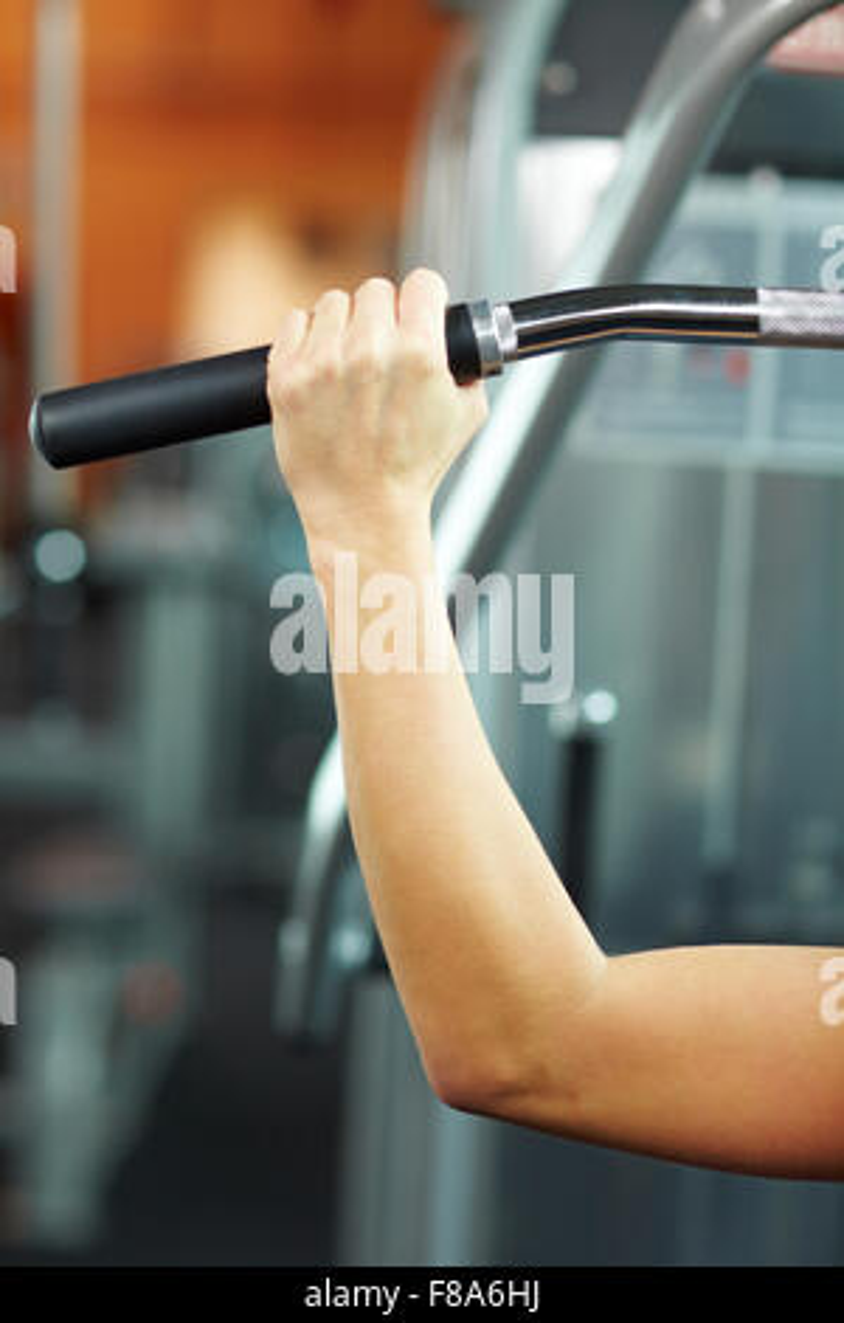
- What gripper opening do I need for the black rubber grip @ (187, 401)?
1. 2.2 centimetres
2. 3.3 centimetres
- 2. 3.3 centimetres
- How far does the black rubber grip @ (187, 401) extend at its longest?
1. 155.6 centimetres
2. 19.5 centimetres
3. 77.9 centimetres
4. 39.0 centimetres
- 2. 19.5 centimetres
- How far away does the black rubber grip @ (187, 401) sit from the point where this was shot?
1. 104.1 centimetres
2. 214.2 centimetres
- 1. 104.1 centimetres
